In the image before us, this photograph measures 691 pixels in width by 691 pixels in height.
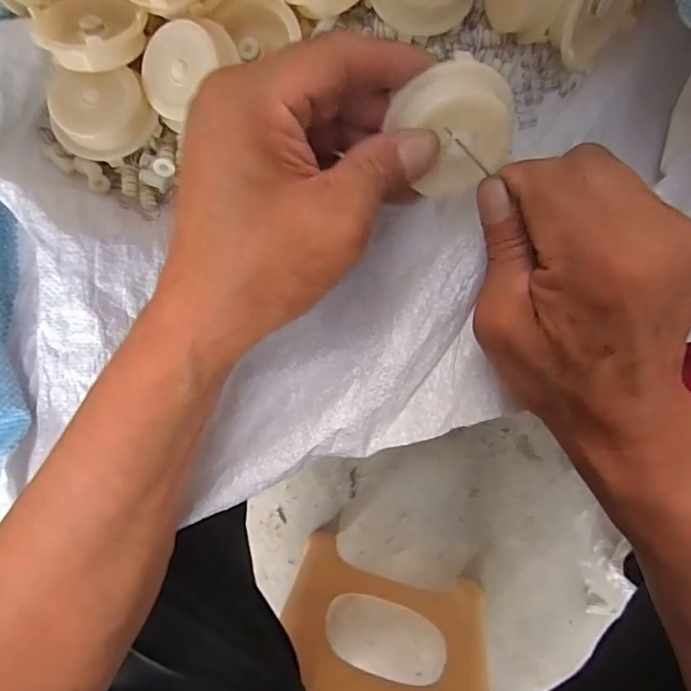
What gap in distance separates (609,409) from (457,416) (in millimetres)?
74

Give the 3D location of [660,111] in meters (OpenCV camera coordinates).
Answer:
(0.160, -0.119, 0.255)

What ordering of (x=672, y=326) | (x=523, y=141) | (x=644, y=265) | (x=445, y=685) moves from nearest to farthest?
(x=644, y=265)
(x=672, y=326)
(x=523, y=141)
(x=445, y=685)

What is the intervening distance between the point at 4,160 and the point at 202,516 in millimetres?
225

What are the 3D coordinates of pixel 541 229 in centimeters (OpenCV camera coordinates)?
(7.3, -4.3, 18.7)

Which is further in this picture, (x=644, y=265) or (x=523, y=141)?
(x=523, y=141)

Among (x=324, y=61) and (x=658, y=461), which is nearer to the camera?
(x=324, y=61)

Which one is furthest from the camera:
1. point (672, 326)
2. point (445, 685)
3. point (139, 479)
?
point (445, 685)

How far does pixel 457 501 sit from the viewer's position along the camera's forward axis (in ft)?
3.146

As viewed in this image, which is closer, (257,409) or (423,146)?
(423,146)

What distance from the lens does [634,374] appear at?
19.9cm

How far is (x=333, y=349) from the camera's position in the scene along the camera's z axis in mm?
278

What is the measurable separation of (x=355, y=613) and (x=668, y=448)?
907 mm

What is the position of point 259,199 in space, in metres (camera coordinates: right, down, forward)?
(-0.030, -0.051, 0.175)

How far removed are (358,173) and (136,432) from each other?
0.139 meters

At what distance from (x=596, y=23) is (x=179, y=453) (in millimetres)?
305

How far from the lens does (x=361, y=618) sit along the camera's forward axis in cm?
97.0

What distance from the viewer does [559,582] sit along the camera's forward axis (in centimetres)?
92.9

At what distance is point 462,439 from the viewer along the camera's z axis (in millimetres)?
953

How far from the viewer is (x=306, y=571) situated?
0.868 meters

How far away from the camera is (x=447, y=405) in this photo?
10.33 inches

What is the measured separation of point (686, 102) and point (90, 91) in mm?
305

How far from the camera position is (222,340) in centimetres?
19.2
